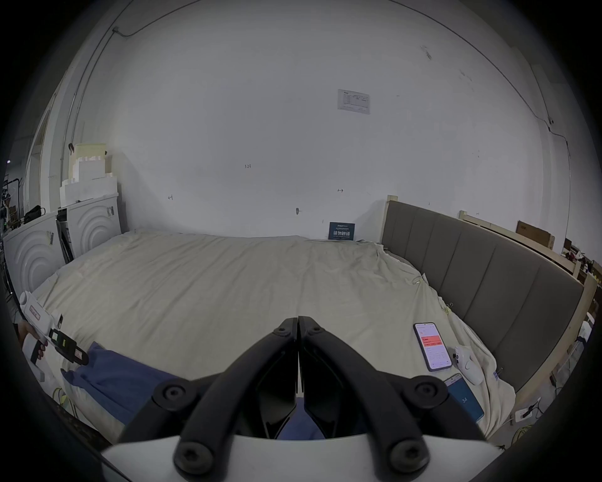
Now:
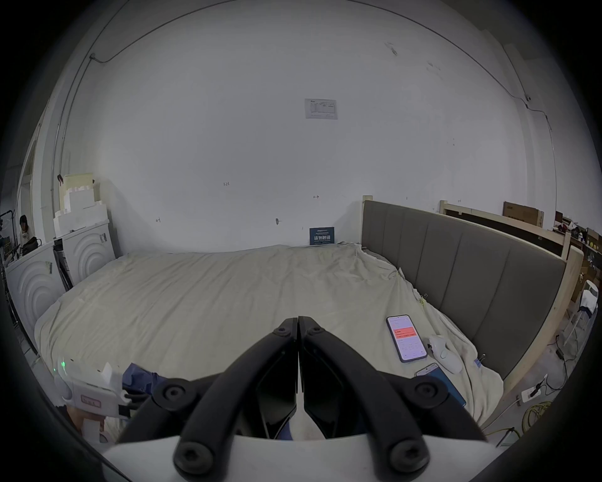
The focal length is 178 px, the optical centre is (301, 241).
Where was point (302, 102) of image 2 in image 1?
[335, 92]
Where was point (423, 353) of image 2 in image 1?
[448, 363]
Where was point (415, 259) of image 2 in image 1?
[442, 266]
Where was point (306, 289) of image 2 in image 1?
[329, 285]
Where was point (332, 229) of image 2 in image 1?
[352, 225]
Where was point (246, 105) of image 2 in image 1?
[276, 88]
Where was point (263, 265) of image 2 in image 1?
[281, 255]
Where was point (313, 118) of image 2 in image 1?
[345, 110]
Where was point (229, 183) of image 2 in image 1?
[250, 165]
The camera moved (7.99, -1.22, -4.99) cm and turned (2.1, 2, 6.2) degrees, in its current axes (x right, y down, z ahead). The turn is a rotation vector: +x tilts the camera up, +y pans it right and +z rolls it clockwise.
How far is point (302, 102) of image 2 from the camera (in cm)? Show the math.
Match in image 1: (335, 92)
Lens distortion: too large to triangulate
Depth: about 97.7 cm
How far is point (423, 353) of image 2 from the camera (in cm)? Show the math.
Match in image 1: (448, 363)
Lens distortion: too large to triangulate
Depth: about 32.2 cm
